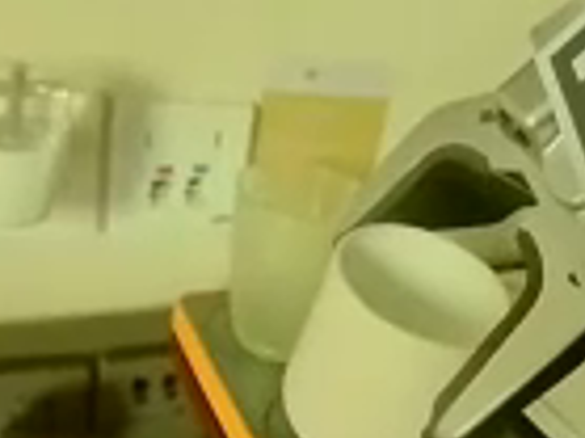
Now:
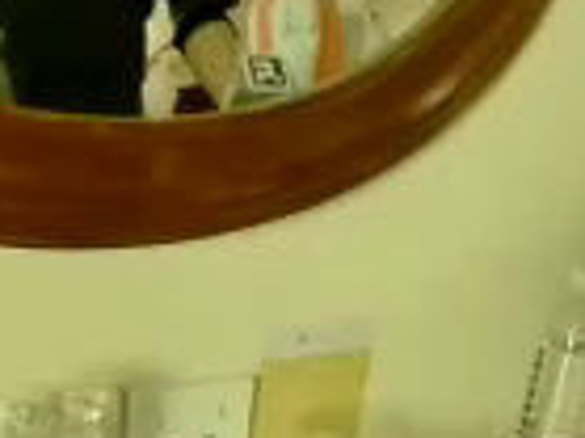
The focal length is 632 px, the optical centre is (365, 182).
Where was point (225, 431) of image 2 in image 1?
[219, 164]
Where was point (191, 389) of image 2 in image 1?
[184, 107]
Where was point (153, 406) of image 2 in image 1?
[140, 120]
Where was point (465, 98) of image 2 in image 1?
out of view
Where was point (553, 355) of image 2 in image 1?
out of view
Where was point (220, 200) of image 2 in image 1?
out of view
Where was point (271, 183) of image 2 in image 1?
out of view
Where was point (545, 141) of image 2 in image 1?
out of view
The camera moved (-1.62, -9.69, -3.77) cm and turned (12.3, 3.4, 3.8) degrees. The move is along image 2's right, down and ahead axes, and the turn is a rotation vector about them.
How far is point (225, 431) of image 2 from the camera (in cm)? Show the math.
In image 1: (219, 164)
Lens distortion: too large to triangulate
Estimated depth ~ 42.7 cm
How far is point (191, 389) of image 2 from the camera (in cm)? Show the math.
In image 1: (184, 107)
Lens distortion: too large to triangulate
Estimated depth ~ 40.6 cm
